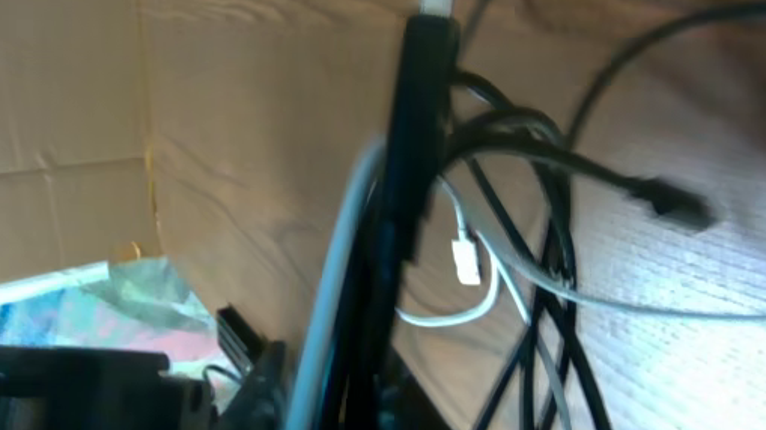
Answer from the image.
- Determine whether the plug at pixel (680, 206) is within 90 millimetres of the end-effector fingertips.
- No.
